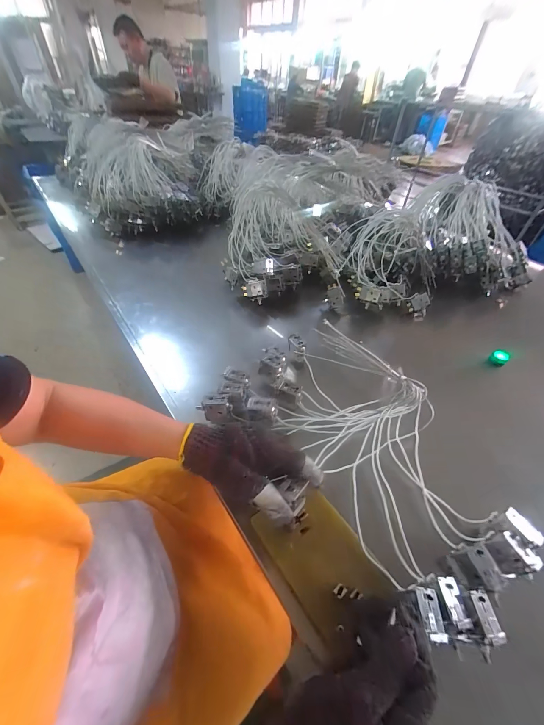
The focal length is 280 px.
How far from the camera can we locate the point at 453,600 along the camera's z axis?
0.285m

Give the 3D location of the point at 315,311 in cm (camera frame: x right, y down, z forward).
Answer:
(11.1, -12.9, 72.6)

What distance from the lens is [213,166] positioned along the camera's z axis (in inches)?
39.82

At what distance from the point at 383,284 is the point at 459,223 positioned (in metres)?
0.300

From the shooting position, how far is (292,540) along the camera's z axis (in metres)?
0.353

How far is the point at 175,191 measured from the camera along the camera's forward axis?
97.0cm

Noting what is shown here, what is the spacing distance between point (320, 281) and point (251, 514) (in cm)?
61.8

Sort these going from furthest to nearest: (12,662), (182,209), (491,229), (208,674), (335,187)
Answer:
(182,209)
(335,187)
(491,229)
(208,674)
(12,662)

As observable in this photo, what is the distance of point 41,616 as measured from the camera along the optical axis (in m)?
0.194

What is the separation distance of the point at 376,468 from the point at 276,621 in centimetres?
32.6

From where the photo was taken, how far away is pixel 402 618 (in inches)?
9.90

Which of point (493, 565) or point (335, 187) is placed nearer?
point (493, 565)

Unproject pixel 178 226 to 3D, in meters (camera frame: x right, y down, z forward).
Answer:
(-0.371, -0.538, 1.127)

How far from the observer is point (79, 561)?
24.0cm

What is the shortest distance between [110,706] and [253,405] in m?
0.319

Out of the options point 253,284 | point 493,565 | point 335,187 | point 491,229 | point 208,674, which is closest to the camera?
point 493,565

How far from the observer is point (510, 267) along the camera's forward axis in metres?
0.780

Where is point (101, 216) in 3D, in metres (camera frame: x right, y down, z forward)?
(-0.573, -0.493, 0.960)

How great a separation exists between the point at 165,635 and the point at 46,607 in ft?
0.609

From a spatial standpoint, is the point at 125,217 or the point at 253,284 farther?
the point at 125,217

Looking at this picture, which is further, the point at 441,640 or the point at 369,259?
the point at 369,259

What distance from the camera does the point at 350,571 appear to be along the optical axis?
0.324 m

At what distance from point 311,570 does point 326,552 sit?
26 mm
